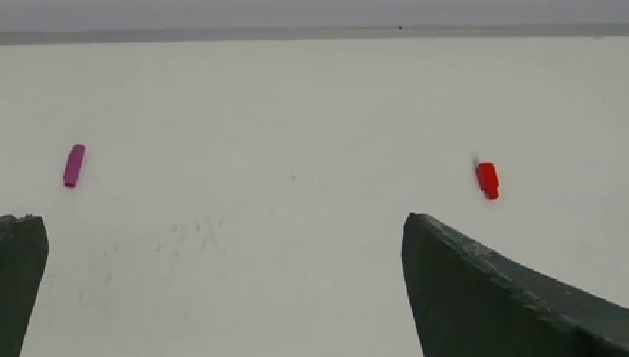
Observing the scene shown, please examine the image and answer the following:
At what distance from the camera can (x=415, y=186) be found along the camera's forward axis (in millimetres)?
575

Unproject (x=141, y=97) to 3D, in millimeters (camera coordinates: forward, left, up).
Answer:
(597, 171, 80)

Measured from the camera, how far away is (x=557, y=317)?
0.089 meters

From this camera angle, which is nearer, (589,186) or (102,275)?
(102,275)

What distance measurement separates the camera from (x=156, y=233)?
1.703 feet

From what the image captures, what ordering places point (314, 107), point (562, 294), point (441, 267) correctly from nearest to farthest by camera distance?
point (562, 294) → point (441, 267) → point (314, 107)

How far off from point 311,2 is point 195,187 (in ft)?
0.819

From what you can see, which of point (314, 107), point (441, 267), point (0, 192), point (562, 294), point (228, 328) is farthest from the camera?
point (314, 107)

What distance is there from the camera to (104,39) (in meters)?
0.645

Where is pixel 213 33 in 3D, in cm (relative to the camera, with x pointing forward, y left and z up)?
(66.7, 11.1, 15.8)

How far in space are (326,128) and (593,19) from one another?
35.6 centimetres

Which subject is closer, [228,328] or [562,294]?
[562,294]

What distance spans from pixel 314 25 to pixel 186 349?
0.383 metres

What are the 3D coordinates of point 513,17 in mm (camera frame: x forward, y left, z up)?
(721, -218, 179)

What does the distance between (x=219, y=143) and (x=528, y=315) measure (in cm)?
50.2

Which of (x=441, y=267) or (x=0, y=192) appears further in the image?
(x=0, y=192)

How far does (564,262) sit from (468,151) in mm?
125

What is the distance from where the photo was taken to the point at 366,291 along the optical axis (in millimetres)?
513

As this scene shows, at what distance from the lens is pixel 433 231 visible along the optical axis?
133mm

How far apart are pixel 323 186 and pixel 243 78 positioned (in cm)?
14.6

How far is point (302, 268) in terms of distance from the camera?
0.517 m

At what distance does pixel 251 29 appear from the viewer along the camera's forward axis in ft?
2.228

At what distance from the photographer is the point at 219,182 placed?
1.818 ft
